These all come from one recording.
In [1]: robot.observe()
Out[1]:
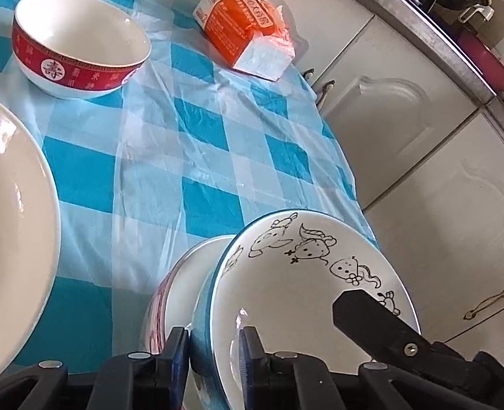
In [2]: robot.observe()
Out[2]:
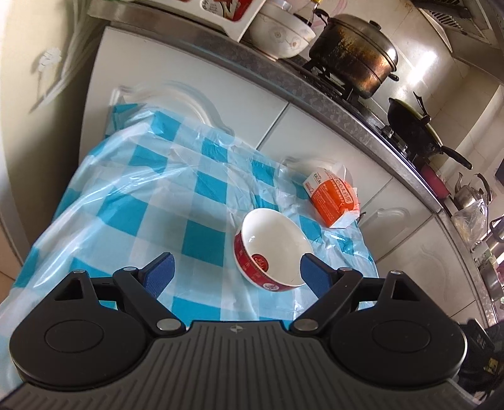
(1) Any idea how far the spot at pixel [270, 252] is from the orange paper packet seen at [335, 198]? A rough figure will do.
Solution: 222 millimetres
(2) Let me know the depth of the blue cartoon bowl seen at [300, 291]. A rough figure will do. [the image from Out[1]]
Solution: 188 millimetres
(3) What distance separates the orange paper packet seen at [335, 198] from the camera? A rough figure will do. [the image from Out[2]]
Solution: 448 millimetres
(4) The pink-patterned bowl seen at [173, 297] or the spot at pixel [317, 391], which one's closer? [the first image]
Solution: The spot at pixel [317, 391]
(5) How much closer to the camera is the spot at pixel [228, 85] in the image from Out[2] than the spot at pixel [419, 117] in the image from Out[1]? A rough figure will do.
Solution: 418 millimetres
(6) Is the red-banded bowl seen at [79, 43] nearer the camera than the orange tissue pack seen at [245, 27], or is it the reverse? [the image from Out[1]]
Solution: The red-banded bowl
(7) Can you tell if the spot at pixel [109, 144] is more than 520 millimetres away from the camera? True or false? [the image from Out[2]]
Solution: False
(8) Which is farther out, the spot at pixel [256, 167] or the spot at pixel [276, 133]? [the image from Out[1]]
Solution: The spot at pixel [276, 133]
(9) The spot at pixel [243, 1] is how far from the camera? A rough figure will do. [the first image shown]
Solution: 465 millimetres
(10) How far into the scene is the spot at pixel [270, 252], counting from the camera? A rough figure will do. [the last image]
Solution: 304 millimetres
